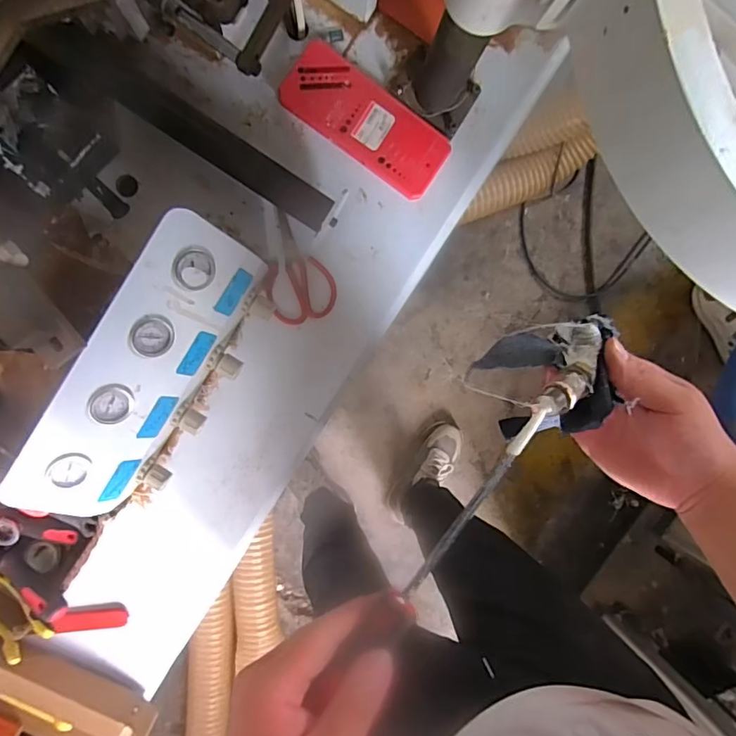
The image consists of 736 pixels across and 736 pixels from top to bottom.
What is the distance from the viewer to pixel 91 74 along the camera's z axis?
1.952ft

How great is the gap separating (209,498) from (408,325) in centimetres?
72.8

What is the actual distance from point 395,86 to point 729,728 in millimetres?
1208

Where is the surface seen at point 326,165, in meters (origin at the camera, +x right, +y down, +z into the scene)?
(-0.057, -0.279, 0.674)

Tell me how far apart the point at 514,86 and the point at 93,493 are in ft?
2.557

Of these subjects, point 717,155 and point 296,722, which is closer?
point 296,722

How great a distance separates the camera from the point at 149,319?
53.5 cm

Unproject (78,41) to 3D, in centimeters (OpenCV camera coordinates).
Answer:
(-34.0, -38.3, 57.2)

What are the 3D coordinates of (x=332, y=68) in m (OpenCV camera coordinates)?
(-0.047, -0.400, 0.651)

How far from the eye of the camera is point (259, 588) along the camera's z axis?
3.999ft

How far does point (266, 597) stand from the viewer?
123.0 centimetres

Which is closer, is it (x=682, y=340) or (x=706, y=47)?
(x=706, y=47)

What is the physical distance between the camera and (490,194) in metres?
1.162

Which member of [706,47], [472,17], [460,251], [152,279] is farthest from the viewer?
[460,251]

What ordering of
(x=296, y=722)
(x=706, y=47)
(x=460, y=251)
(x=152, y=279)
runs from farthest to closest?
1. (x=460, y=251)
2. (x=152, y=279)
3. (x=706, y=47)
4. (x=296, y=722)

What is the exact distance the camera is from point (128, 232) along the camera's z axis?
67.6 cm

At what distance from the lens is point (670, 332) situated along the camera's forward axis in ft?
4.291

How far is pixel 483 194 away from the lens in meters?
1.159

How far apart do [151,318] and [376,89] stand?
42.3 centimetres

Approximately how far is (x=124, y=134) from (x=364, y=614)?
650mm

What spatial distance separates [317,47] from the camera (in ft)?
2.131

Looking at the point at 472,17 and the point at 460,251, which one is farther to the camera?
the point at 460,251

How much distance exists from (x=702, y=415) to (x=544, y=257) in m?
1.023
